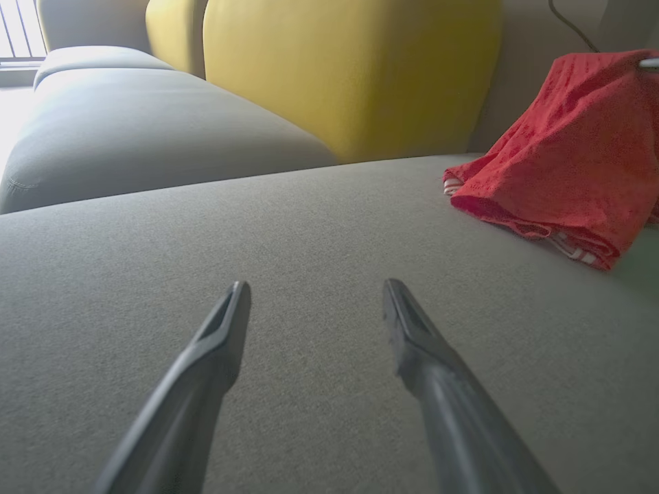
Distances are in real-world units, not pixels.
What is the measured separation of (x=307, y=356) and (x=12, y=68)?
11.523 ft

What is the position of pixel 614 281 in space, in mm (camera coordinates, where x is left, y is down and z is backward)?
(-236, 29, -282)

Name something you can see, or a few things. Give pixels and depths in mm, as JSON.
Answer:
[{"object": "seat", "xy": [287, 226], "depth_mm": 284}, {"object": "garment", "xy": [582, 151], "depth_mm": 305}]

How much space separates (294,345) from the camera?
7.32 inches

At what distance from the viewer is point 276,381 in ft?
0.549

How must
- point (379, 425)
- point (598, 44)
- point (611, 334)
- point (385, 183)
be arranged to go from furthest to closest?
point (598, 44)
point (385, 183)
point (611, 334)
point (379, 425)

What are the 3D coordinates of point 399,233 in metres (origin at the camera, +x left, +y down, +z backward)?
(-0.060, -0.012, -0.293)

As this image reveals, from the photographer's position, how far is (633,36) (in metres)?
0.647

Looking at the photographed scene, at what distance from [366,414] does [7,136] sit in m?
2.127

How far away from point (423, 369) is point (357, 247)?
19.4 centimetres

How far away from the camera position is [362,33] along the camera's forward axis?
59.3cm

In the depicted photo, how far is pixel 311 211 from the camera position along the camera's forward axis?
0.312 meters

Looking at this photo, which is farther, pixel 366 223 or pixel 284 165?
pixel 284 165

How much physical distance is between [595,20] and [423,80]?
12.53 inches

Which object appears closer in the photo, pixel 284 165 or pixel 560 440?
pixel 560 440

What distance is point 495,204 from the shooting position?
0.330 metres

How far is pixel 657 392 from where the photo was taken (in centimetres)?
20.2

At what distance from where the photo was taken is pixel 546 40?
635mm
